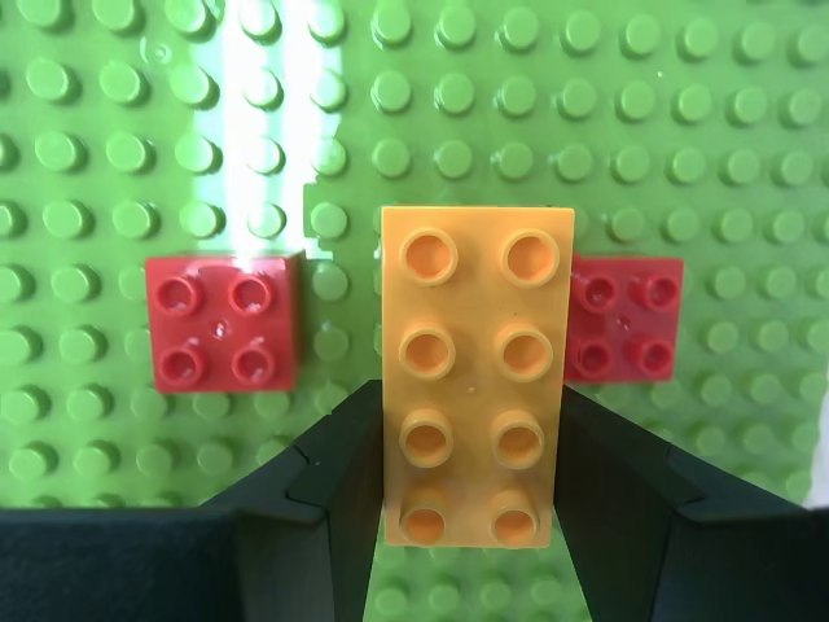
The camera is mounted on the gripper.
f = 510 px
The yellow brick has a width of 0.03 metres.
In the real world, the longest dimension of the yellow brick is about 0.06 metres.
